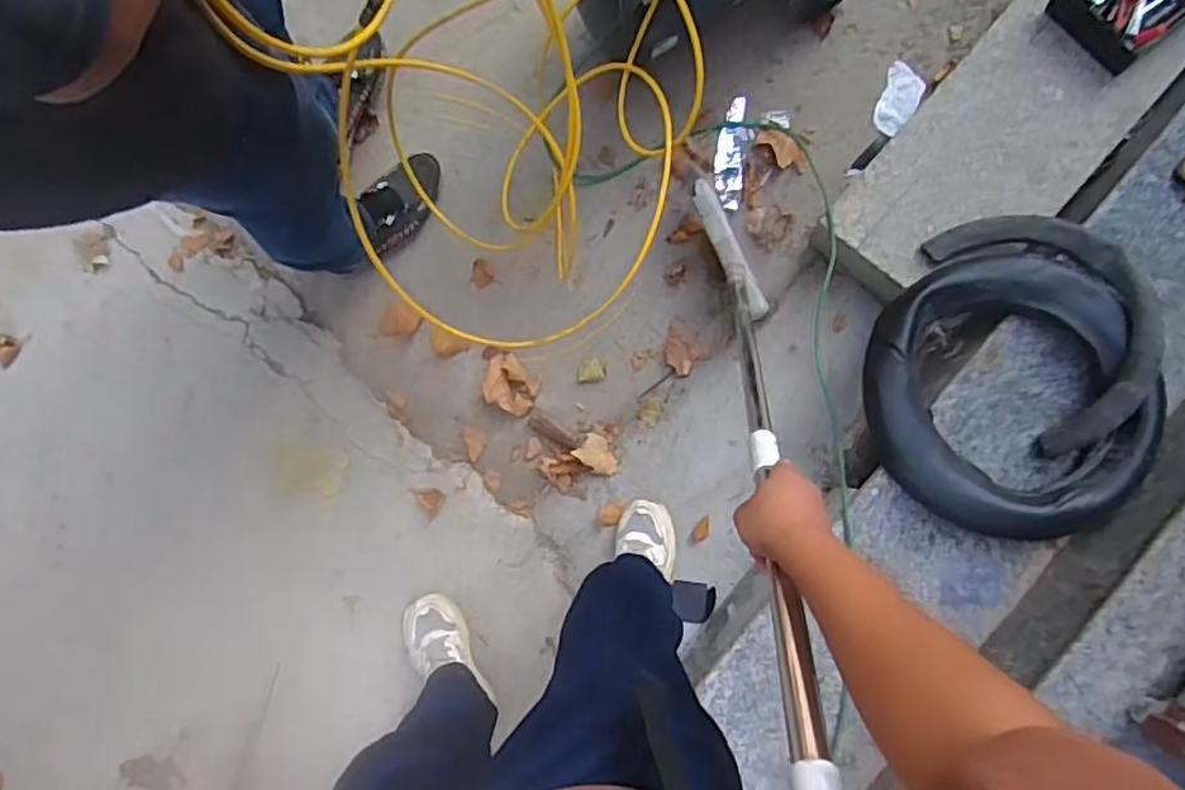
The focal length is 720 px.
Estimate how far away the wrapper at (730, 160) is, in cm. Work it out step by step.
Edges: (735, 96), (729, 211)
Actual size ≈ 21.6 cm
Size in the image = √((735 − 729)² + (211 − 96)²) = 115 px
Depth = focal length × actual size / size in the image = 720 × 21.6 / 115 = 135.2 cm
